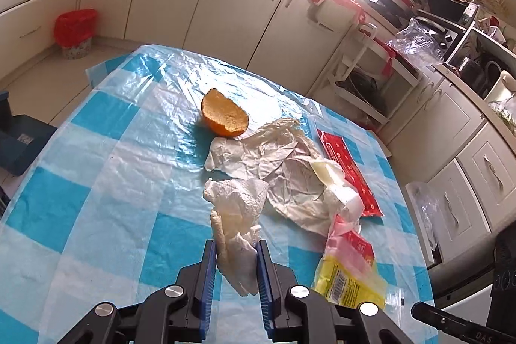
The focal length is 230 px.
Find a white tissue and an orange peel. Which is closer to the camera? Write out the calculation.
White tissue: pixel (237, 207), depth ≈ 12.7 cm
Orange peel: pixel (224, 113), depth ≈ 24.8 cm
Comparison: 12.7 < 24.8
Closer to the camera: white tissue
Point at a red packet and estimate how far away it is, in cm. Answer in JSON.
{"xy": [351, 169], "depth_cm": 30.4}
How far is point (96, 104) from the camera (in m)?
0.20
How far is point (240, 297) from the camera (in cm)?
15.0
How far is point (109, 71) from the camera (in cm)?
34.9
